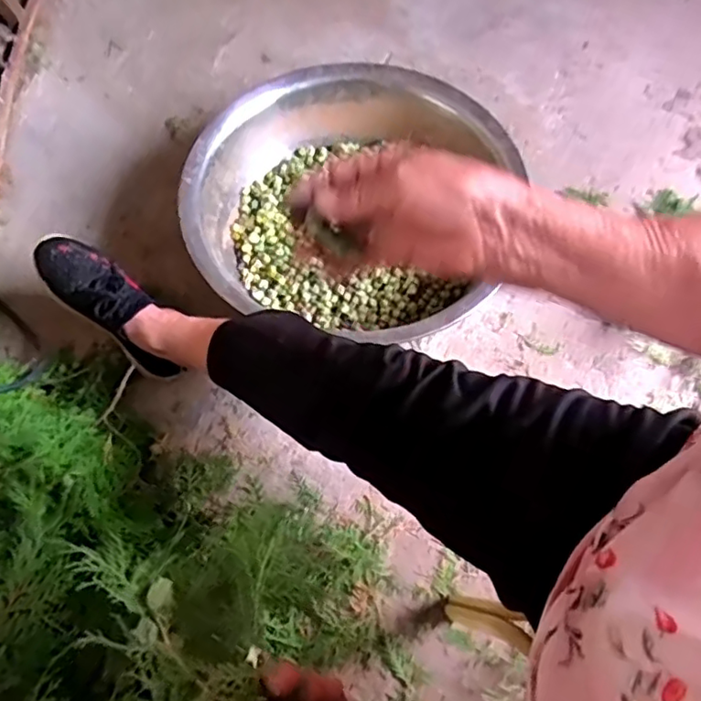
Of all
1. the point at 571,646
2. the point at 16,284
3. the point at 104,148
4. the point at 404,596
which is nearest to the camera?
the point at 571,646

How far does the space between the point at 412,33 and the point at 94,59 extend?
57.6cm

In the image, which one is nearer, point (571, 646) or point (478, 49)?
point (571, 646)

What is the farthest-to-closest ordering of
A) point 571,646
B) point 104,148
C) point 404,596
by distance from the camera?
1. point 104,148
2. point 404,596
3. point 571,646

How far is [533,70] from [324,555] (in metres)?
0.867

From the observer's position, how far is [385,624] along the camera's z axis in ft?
2.292

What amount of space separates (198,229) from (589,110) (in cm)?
70.6

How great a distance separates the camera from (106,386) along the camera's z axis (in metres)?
0.784

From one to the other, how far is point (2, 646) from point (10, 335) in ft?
1.493

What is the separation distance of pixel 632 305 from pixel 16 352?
0.817 m

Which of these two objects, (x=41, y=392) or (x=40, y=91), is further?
(x=40, y=91)

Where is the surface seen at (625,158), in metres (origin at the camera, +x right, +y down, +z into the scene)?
(0.457, -0.319, 0.979)

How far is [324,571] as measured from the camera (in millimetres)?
711

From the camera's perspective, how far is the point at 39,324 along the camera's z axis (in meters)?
0.860

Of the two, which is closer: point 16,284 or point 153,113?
point 16,284

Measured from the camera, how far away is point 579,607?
0.343 meters

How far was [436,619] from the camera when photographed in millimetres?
696

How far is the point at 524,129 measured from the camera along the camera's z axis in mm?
1010

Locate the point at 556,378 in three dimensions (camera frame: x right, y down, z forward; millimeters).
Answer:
(289, 39, 825)

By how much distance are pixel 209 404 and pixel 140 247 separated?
11.83 inches

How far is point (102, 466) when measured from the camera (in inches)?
26.63

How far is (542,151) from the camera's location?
98.6cm

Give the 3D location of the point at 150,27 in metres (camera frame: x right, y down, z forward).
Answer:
(-0.363, -0.586, 1.071)
